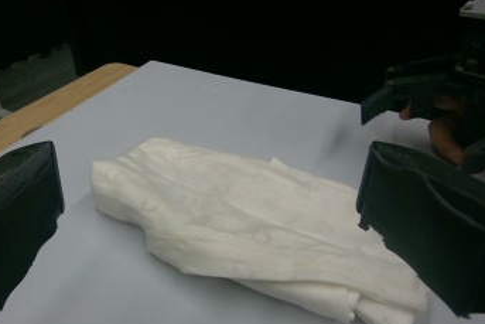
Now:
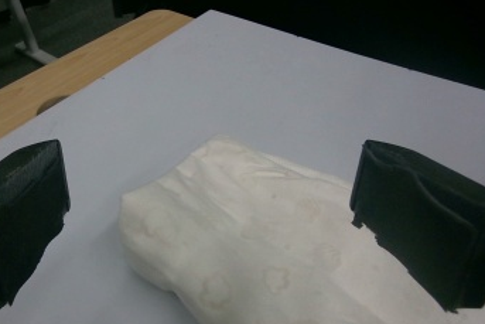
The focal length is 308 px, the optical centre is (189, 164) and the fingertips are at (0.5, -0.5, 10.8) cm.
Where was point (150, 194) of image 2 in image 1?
[110, 162]
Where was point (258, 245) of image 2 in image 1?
[179, 188]
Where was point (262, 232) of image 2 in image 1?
[183, 182]
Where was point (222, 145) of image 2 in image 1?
[158, 140]
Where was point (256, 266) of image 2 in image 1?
[177, 197]
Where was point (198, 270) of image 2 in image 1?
[141, 195]
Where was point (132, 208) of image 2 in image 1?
[98, 168]
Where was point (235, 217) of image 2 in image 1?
[166, 176]
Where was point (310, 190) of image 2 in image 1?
[214, 159]
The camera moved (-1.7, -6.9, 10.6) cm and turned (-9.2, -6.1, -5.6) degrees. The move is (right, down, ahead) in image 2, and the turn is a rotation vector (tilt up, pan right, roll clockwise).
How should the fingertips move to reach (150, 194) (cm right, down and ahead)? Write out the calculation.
In image 1: (110, 162)
Lens distortion: small
Without the rotation = (110, 162) rotated by (9.2, 6.1, 5.6) degrees = (146, 107)
Parallax in y = 107 − 194 = -87 px
Pixels from centre = 107 − 164 = -57 px
Depth = (focal length × move down − pixels from centre × move ahead) ÷ parallax = (308 × (-6.9) − (-57) × 10.6) ÷ (-87) = (-2125.2 − (-604.2)) ÷ (-87) = -1521 ÷ (-87) = 17.5 cm
Right of the camera = (x − centre x) × depth ÷ focal length = (150 − 189) × 17.5 ÷ 308 = -2.2 cm
Down from the camera = (y − centre y) × depth ÷ focal length = (194 − 164) × 17.5 ÷ 308 = 1.7 cm
From the fingertips = (right, down, depth) − fingertips = (-2.2, 1.7, 17.5) − (0.5, -0.5, 10.8) = (-2.7, 2.2, 6.7) cm
Between the fingers? no
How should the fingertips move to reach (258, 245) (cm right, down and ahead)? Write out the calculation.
In image 1: (179, 188)
Lens distortion: small
Without the rotation = (179, 188) rotated by (9.2, 6.1, 5.6) degrees = (212, 139)
Parallax in y = 139 − 245 = -106 px
Pixels from centre = 139 − 164 = -25 px
Depth = (focal length × move down − pixels from centre × move ahead) ÷ parallax = (308 × (-6.9) − (-25) × 10.6) ÷ (-106) = (-2125.2 − (-265)) ÷ (-106) = -1860.2 ÷ (-106) = 17.5 cm
Right of the camera = (x − centre x) × depth ÷ focal length = (258 − 189) × 17.5 ÷ 308 = 3.9 cm
Down from the camera = (y − centre y) × depth ÷ focal length = (245 − 164) × 17.5 ÷ 308 = 4.6 cm
From the fingertips = (right, down, depth) − fingertips = (3.9, 4.6, 17.5) − (0.5, -0.5, 10.8) = (3.4, 5.1, 6.7) cm
Between the fingers? no
